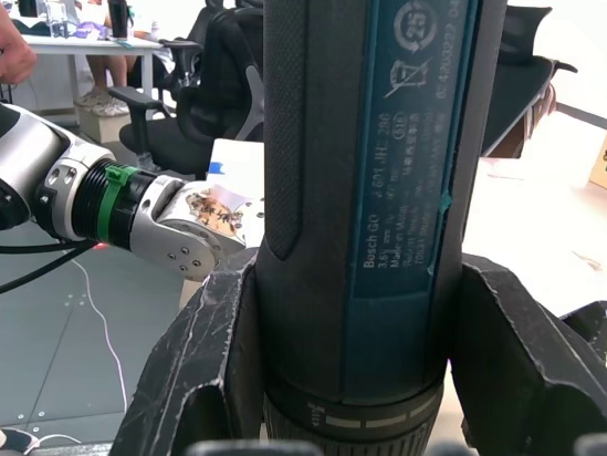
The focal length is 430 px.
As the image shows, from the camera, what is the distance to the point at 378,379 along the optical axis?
0.074 metres

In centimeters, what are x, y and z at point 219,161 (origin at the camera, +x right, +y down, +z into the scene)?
(-11.6, -9.4, 61.0)

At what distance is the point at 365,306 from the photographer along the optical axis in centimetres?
6.7

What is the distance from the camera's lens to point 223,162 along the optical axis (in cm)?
60.7

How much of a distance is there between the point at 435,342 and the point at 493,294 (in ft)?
0.047

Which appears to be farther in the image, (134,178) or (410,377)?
(134,178)

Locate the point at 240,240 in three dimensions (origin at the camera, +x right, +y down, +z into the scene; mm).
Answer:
(-38, 8, 268)

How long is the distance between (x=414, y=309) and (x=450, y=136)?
28 millimetres

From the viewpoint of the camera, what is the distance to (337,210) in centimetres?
6.2

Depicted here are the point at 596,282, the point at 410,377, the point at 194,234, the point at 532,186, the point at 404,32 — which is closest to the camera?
the point at 404,32

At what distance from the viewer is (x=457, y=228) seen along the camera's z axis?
67mm

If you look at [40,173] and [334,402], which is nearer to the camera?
[334,402]

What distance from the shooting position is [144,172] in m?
0.292

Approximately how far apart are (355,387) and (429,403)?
17 mm

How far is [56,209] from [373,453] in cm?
26.6

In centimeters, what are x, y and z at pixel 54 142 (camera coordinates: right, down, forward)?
(-16.3, -5.6, 28.8)

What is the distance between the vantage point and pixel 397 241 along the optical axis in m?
0.063

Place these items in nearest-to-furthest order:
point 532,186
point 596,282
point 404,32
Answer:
1. point 404,32
2. point 596,282
3. point 532,186

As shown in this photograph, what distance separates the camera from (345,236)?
0.063m

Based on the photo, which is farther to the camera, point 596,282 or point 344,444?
point 596,282

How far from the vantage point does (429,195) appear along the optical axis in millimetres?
61

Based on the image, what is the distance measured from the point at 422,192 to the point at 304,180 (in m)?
0.017

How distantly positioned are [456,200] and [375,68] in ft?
0.075
